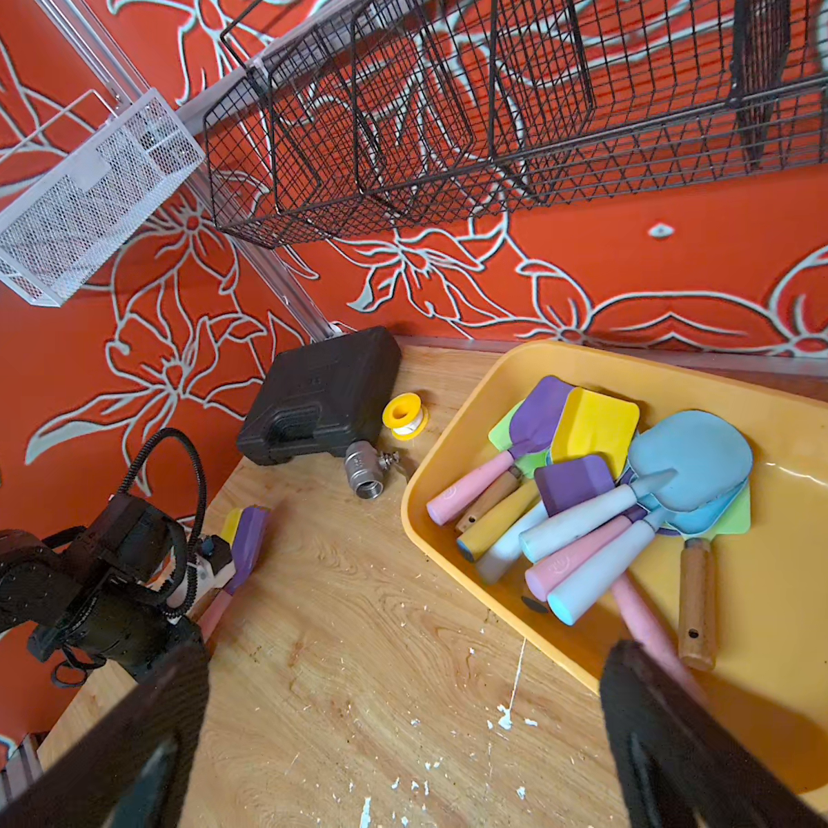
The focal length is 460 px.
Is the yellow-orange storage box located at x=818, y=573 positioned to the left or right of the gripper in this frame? Right
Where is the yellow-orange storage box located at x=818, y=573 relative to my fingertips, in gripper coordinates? 29.7 cm right; 16.4 cm down; 18.9 cm forward
